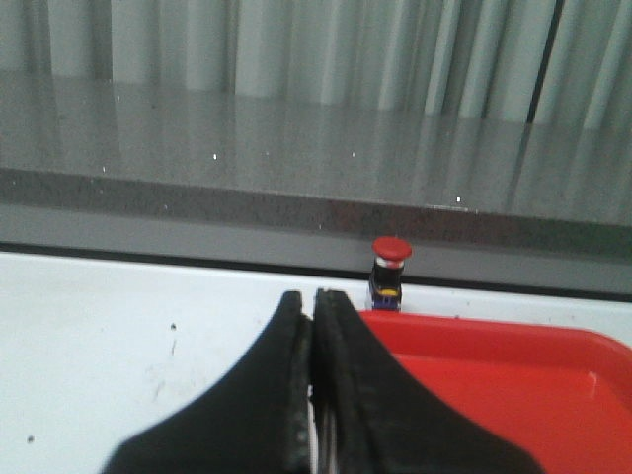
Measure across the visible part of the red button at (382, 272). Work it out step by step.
Real span ≈ 3.0 cm
Endpoints: (371, 271), (401, 274)
Apparent span = √((401 − 371)² + (274 − 271)²) = 30 px
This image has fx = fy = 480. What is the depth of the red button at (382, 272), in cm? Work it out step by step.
Depth = focal length × real span ÷ apparent span = 480 × 3.0 ÷ 30 = 48.0 cm
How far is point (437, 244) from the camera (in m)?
0.553
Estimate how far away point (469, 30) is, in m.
1.124
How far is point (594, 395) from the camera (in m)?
0.410
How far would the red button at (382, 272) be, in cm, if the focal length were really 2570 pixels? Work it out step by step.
Depth = focal length × real span ÷ apparent span = 2570 × 3.0 ÷ 30 = 257.0 cm
